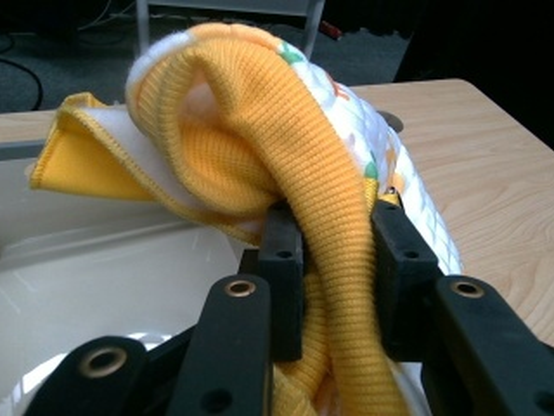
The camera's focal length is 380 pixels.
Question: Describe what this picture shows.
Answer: A black gripper holds a bunched yellow and white cloth with a ribbed texture, above a white bin and a light wooden table.

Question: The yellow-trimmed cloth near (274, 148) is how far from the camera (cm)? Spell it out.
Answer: Nine centimetres.

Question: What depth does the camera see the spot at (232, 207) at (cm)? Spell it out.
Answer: Eleven centimetres.

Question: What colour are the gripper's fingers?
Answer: Black

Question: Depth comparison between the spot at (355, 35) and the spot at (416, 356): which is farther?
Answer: The spot at (355, 35).

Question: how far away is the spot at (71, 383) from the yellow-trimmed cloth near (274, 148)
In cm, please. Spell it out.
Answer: Six centimetres.

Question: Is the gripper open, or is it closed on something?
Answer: The gripper is closed on a bunched-up piece of fabric.

